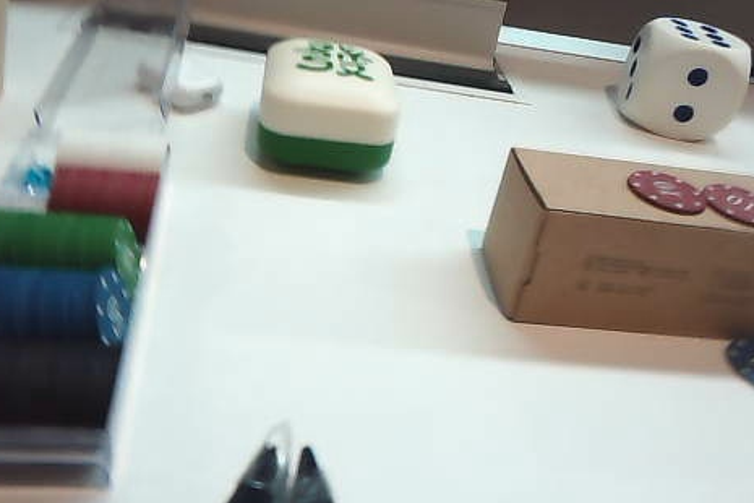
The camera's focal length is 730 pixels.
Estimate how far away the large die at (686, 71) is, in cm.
60.4
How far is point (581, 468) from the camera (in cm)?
30.1
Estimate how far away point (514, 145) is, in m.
0.560
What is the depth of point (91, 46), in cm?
56.6
